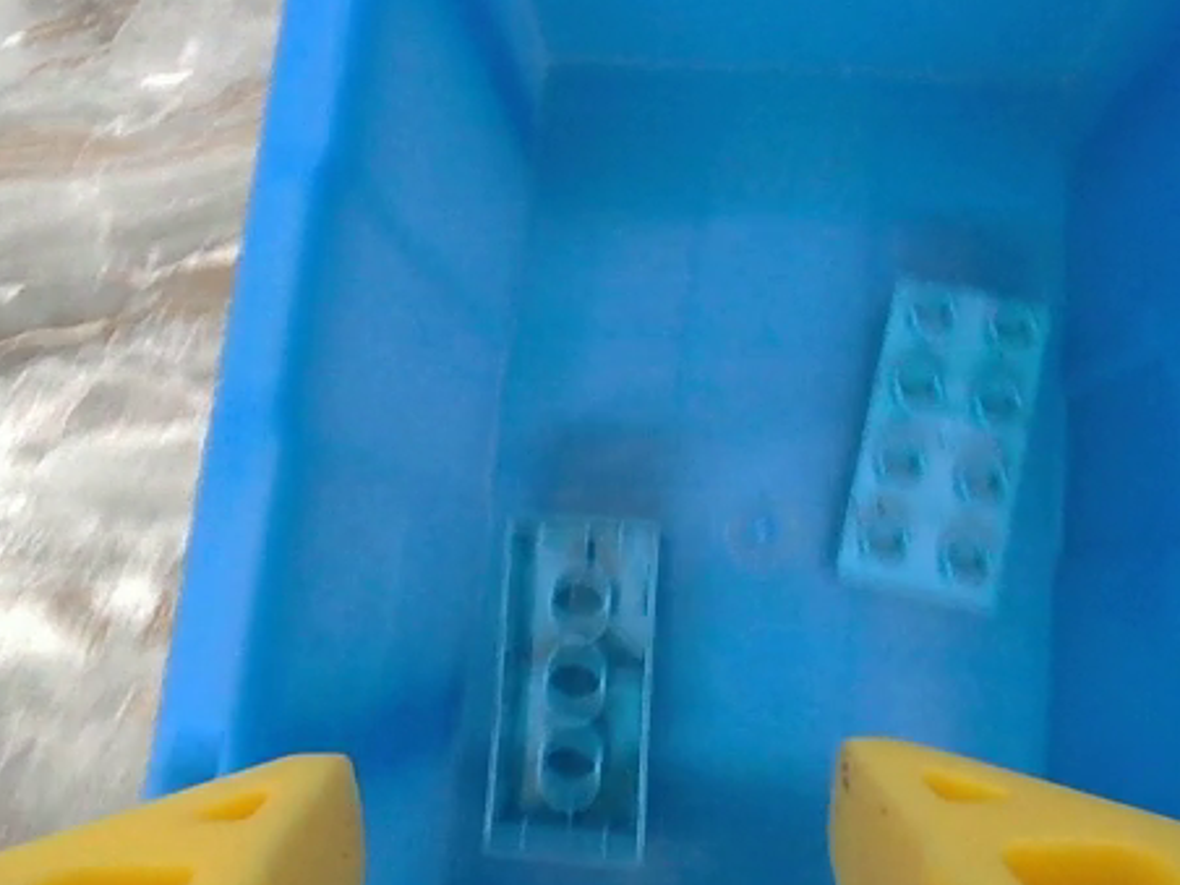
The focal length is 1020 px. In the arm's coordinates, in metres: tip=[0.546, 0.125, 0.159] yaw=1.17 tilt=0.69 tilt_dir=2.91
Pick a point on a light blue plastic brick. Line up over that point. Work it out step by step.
Light blue plastic brick: at (954, 395)
Where the gripper would land: (678, 711)
Gap right in the picture ≈ 0.060 m
Gap up in the picture ≈ 0.063 m
Picture right, in the arm's axes = (cos(yaw), sin(yaw)) = (cos(1.17), sin(1.17)) = (0.390, 0.921)
Picture up, in the arm's axes = (-sin(yaw), cos(yaw)) = (-0.921, 0.390)
Move = gap right * picture right + gap up * picture up = 0.060 * (0.390, 0.921) + 0.063 * (-0.921, 0.390) = (-0.035, 0.080) m
Target = tip + move = (0.546, 0.125) + (-0.035, 0.080) = (0.511, 0.205) m
Distance to move = sqrt((-0.035)^2 + 0.080^2) = 0.087 m
Lined up before moving (within 0.02 m)? 0.087 >= 0.02, so no
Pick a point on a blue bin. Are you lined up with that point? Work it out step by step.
Blue bin: at (664, 69)
Where the gripper would land: (678, 711)
Gap right in the picture ≈ 0.003 m
Gap up in the picture ≈ 0.150 m
Picture right, in the arm's axes = (cos(yaw), sin(yaw)) = (cos(1.17), sin(1.17)) = (0.390, 0.921)
Picture up, in the arm's axes = (-sin(yaw), cos(yaw)) = (-0.921, 0.390)
Move = gap right * picture right + gap up * picture up = 0.003 * (0.390, 0.921) + 0.150 * (-0.921, 0.390) = (-0.137, 0.061) m
Target = tip + move = (0.546, 0.125) + (-0.137, 0.061) = (0.409, 0.186) m
Distance to move = sqrt((-0.137)^2 + 0.061^2) = 0.150 m
Lined up (within 0.02 m)? 0.150 >= 0.02, so no
